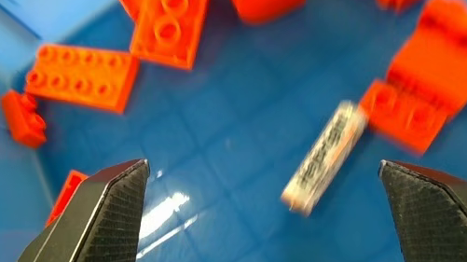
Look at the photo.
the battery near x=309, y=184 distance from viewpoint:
150 mm
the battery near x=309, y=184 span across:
14 mm
